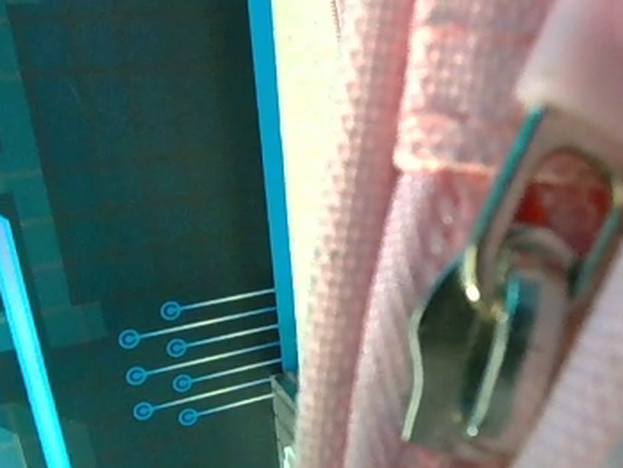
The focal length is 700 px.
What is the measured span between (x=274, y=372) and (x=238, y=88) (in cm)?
27.0

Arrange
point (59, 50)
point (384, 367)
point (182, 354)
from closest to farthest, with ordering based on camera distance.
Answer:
1. point (384, 367)
2. point (59, 50)
3. point (182, 354)

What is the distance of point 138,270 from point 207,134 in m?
0.13

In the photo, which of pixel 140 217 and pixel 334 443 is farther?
pixel 140 217

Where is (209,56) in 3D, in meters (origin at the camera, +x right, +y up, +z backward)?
(-0.081, 0.142, -0.594)

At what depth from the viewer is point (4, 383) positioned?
23.35 inches

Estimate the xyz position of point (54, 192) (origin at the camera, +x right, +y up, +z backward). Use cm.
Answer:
(-20.0, 3.1, -57.5)

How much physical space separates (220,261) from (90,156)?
0.14 m

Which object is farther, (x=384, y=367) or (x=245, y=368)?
(x=245, y=368)

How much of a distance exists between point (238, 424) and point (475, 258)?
66.4 cm

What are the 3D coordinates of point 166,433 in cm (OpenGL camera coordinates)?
(-13.7, -18.9, -66.1)

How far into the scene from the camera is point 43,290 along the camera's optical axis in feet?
1.93

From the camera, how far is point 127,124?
0.58 m

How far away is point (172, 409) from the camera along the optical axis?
65.7 cm

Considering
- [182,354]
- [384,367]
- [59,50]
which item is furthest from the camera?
[182,354]

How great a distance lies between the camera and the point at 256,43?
588mm

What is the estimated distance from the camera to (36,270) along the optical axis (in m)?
0.58

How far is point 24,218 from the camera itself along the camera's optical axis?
0.57 metres

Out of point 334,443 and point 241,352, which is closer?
point 334,443

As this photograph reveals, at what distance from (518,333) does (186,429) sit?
65.3cm

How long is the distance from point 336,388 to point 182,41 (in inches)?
21.91

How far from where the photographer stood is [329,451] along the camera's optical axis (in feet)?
0.20

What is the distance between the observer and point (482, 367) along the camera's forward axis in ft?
0.18
